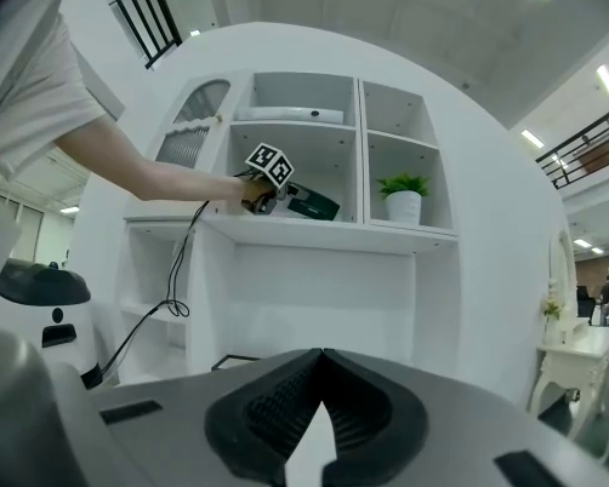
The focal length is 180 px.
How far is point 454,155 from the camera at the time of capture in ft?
2.431

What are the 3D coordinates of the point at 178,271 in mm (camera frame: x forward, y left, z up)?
(629, 477, -98)

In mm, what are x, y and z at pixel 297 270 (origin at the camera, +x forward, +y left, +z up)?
(632, 24, -94)

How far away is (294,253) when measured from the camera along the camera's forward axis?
0.647 m

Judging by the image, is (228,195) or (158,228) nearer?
(228,195)

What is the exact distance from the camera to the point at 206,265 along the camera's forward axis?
0.459 meters

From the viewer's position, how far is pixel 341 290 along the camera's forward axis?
0.613 meters

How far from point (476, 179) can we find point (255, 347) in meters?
1.289

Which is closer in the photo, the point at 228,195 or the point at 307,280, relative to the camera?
the point at 228,195

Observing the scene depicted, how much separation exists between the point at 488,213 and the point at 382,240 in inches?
28.69

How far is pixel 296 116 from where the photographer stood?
50.8cm

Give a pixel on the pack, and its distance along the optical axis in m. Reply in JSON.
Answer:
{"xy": [313, 204], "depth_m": 0.538}

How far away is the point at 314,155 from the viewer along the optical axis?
631 mm

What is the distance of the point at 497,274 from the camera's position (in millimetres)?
582

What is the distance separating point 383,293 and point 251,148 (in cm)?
70.1

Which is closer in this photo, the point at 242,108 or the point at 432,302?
the point at 432,302

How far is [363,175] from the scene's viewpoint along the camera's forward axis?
45.3 centimetres

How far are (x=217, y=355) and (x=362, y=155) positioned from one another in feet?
2.346
